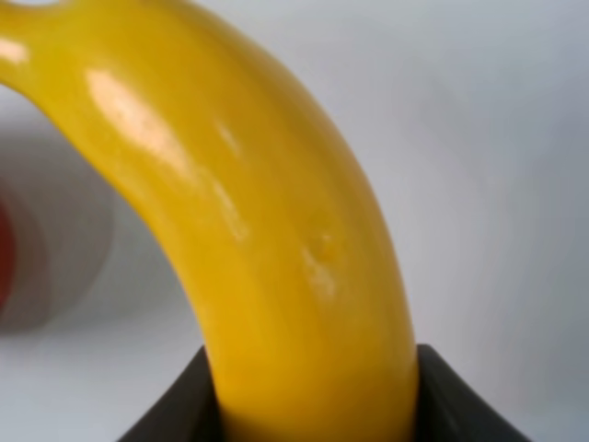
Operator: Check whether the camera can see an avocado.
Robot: no
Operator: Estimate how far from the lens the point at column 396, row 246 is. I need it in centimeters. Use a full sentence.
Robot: The distance from the camera to the point at column 396, row 246 comes out to 17.7 cm.
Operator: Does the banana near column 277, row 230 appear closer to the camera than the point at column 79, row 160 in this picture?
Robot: yes
